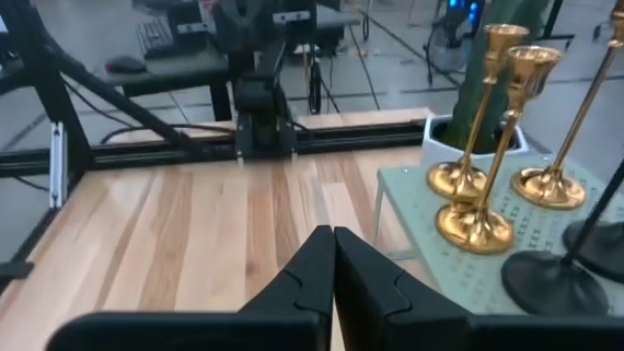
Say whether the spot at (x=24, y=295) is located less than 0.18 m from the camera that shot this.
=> no
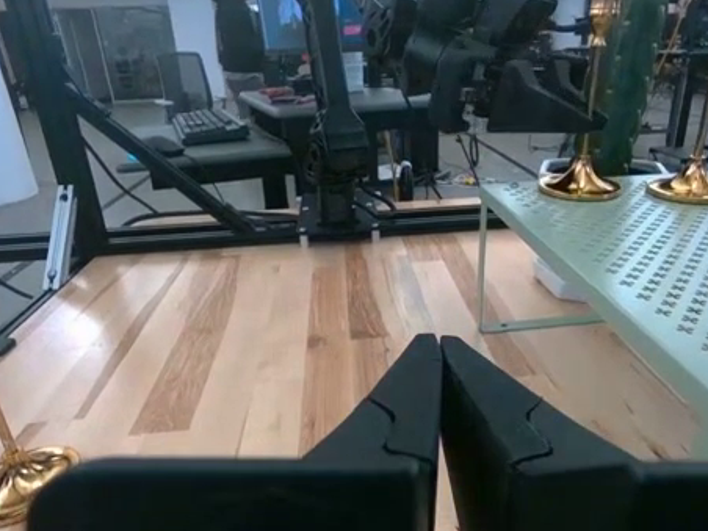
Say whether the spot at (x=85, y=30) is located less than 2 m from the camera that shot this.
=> no
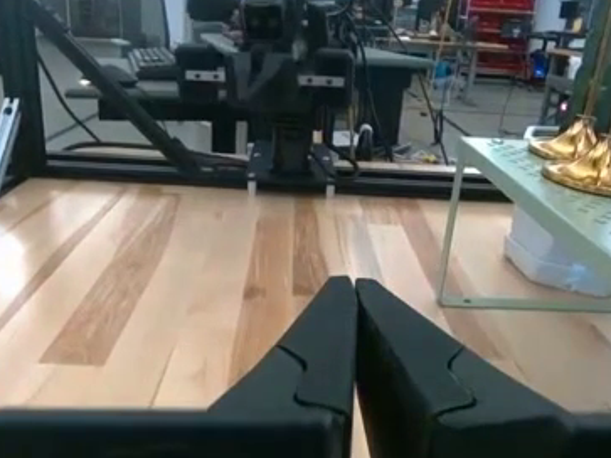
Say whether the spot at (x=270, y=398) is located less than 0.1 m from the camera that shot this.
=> yes
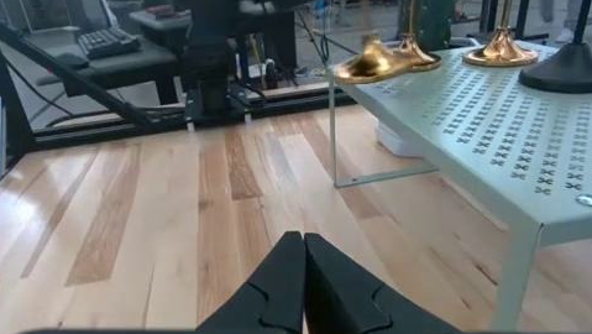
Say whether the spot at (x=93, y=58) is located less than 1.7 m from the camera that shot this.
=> yes
